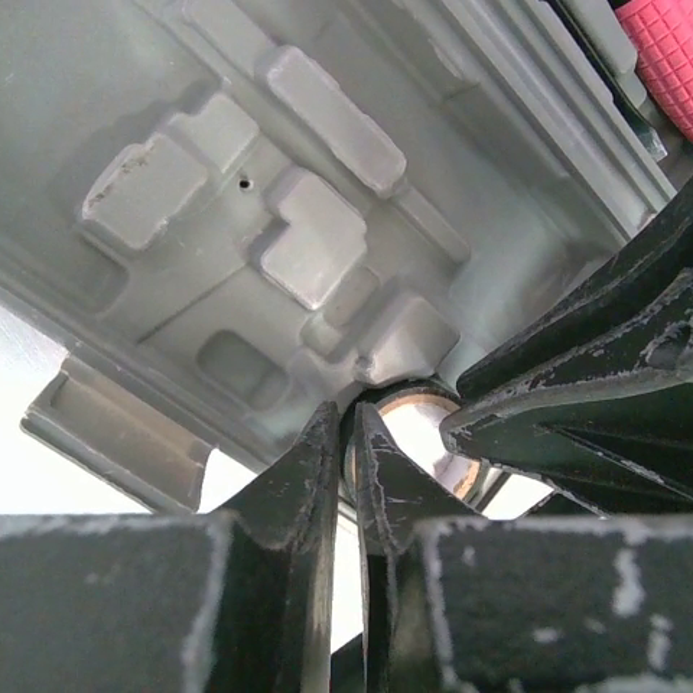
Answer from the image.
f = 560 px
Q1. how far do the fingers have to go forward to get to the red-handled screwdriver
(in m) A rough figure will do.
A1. 0.08 metres

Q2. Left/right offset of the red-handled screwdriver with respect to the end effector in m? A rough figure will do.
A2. 0.10 metres right

